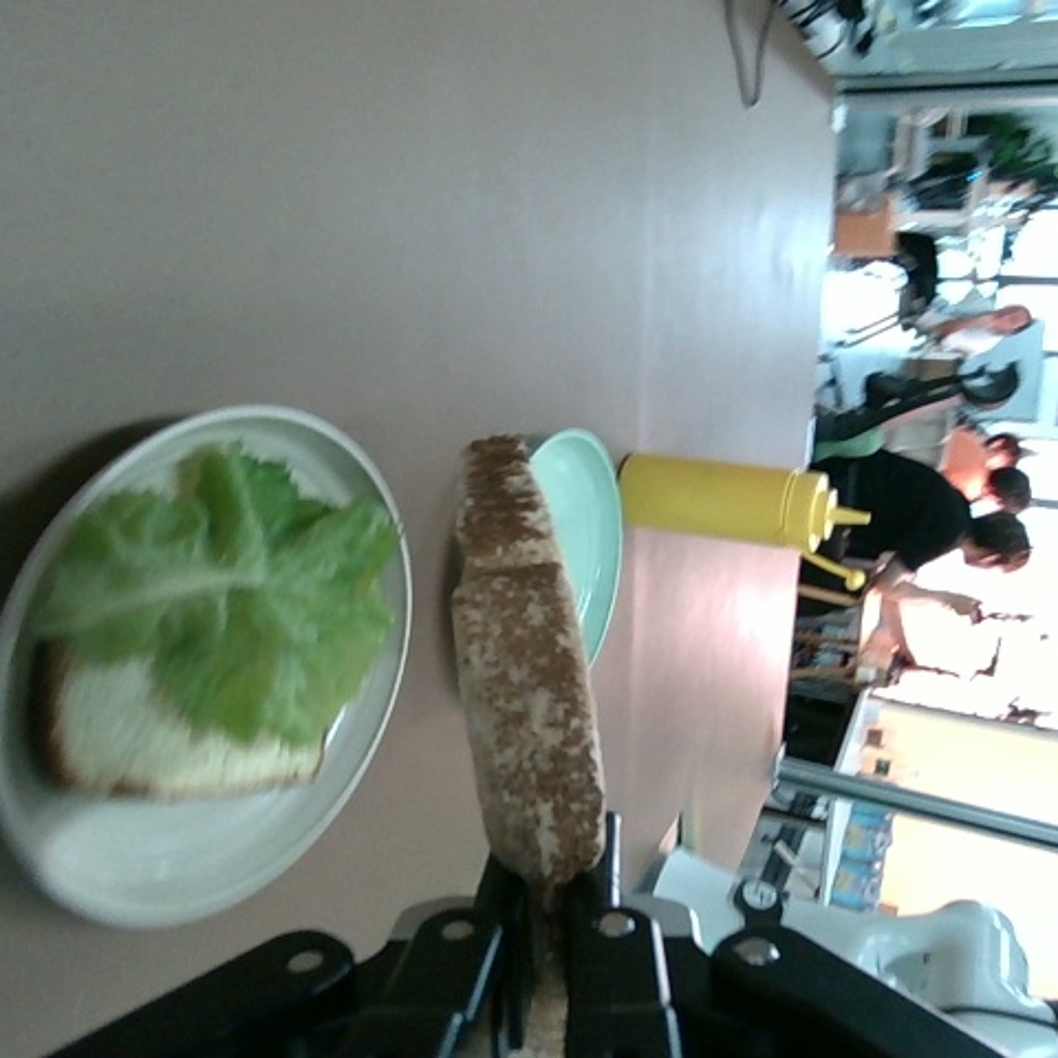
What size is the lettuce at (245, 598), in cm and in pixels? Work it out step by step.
True span ≈ 12.5 cm
Edges: (71, 531), (377, 649)
Span in the image = √((377 − 71)² + (649 − 531)²) = 328 px
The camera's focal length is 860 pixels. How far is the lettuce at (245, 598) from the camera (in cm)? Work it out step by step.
Depth = focal length × true span / span in the image = 860 × 12.5 / 328 = 32.8 cm
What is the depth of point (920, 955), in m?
0.900
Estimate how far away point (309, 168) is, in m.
0.368
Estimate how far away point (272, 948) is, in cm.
11.1
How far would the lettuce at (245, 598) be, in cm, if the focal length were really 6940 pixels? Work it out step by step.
Depth = focal length × true span / span in the image = 6940 × 12.5 / 328 = 264.5 cm
